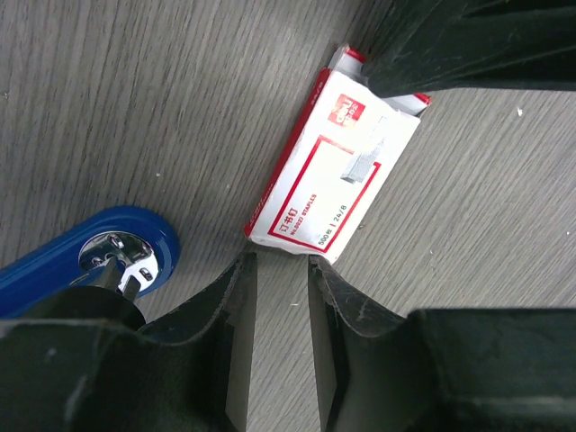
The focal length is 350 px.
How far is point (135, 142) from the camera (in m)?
0.12
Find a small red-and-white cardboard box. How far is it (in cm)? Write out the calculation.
Pixel: (351, 135)
Opposite edges: (281, 249), (372, 94)
Size in the image = sqrt((372 - 281)**2 + (249 - 94)**2) = 180 px
Actual size ~ 6.6 cm
Depth = focal length * actual size / size in the image = 350 * 6.6 / 180 = 12.8 cm
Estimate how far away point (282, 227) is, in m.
0.14
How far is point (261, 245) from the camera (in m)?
0.15
